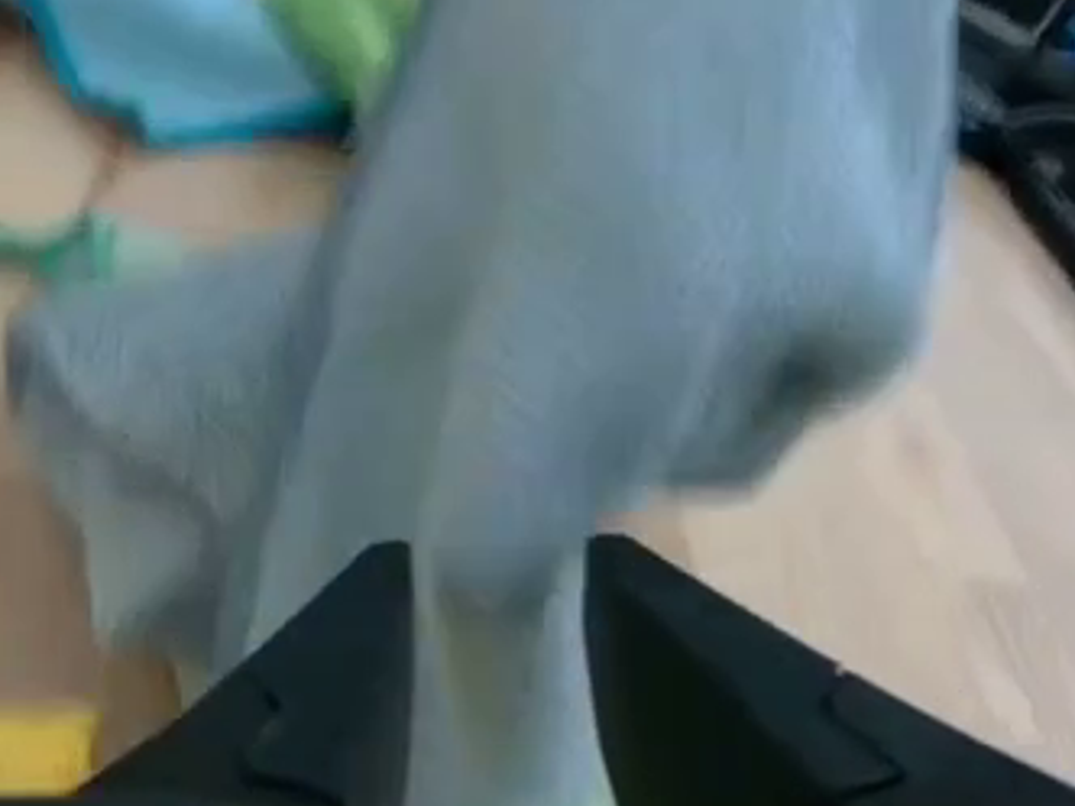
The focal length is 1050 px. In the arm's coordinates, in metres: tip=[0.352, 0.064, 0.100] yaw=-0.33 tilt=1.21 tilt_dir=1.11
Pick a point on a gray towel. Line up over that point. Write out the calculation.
Gray towel: pixel (607, 279)
Going straight down, the gripper lands at: (487, 589)
Gap right in the image ≈ 0.003 m
Gap up in the image ≈ 0.020 m
Image right, in the arm's axes = (cos(yaw), sin(yaw)) = (cos(-0.33), sin(-0.33)) = (0.946, -0.324)
Image up, in the arm's axes = (-sin(yaw), cos(yaw)) = (0.324, 0.946)
Move = gap right * image right + gap up * image up = 0.003 * (0.946, -0.324) + 0.020 * (0.324, 0.946) = (0.009, 0.018) m
Goal = tip + move = (0.352, 0.064) + (0.009, 0.018) = (0.361, 0.082) m
Distance to move = sqrt(0.009^2 + 0.018^2) = 0.02012 m
Lined up before the move (within 0.02 m)? 0.02012 >= 0.02, so no
